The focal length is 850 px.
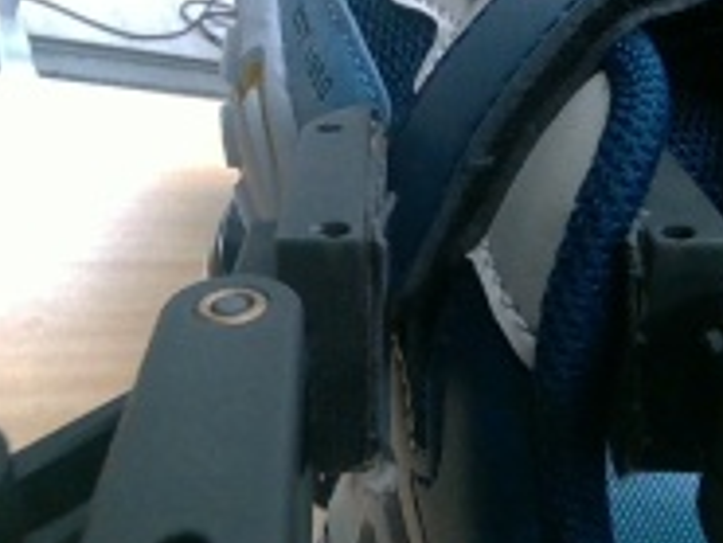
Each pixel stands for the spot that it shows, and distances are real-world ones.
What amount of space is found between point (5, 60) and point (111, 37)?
33.7 centimetres

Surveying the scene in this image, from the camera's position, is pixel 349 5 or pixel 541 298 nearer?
pixel 541 298

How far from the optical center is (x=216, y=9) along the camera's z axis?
88.22 inches

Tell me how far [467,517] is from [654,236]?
0.035 metres

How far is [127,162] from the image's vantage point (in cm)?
49.3

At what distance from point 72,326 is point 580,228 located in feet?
1.117

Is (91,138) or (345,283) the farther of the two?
(91,138)

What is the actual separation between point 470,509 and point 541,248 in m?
0.028

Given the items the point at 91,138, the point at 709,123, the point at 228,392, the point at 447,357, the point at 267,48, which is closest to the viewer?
the point at 228,392

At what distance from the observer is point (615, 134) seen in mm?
80

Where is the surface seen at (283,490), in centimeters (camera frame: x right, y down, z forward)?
(-0.5, 1.4, 5.9)

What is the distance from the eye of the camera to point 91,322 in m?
0.393

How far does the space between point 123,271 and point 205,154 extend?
130 millimetres

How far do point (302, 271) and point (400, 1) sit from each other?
6.5 cm

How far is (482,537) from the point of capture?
0.089m

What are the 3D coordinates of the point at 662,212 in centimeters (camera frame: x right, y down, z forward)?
(3.0, -0.6, 8.1)

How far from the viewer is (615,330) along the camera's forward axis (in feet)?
0.270

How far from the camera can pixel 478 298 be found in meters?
0.087

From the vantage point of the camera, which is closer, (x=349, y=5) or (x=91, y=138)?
(x=349, y=5)

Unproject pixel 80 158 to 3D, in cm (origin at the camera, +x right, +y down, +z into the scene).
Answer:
(-15.6, -6.4, 47.9)

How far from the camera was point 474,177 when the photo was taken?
0.276ft

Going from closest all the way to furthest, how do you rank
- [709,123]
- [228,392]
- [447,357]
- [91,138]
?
1. [228,392]
2. [447,357]
3. [709,123]
4. [91,138]

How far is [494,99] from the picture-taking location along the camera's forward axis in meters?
0.082
